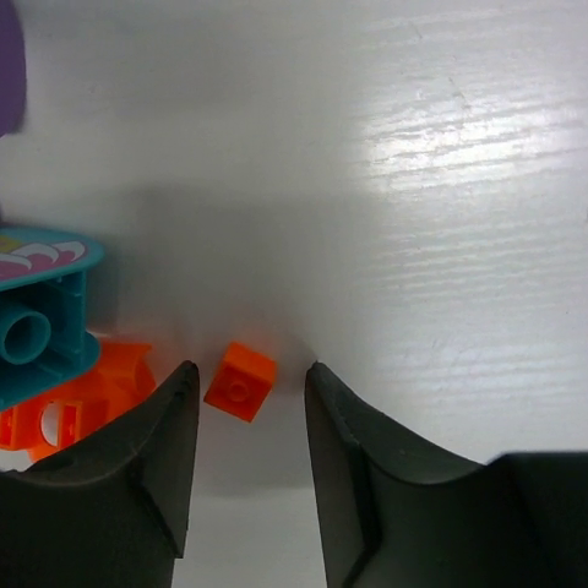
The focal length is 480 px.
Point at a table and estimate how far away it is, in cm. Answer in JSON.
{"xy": [448, 183], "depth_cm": 12.6}
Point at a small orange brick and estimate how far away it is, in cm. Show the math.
Pixel: (239, 382)
Edges: (228, 412), (256, 351)
Apparent size = √((256 − 228)² + (412 − 351)²) = 67 px
Real size ≈ 2.0 cm
Depth = focal length × real size ÷ apparent size = 480 × 2.0 ÷ 67 = 14.3 cm
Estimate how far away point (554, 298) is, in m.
0.13
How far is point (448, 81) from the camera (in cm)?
11.8
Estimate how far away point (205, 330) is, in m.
0.15
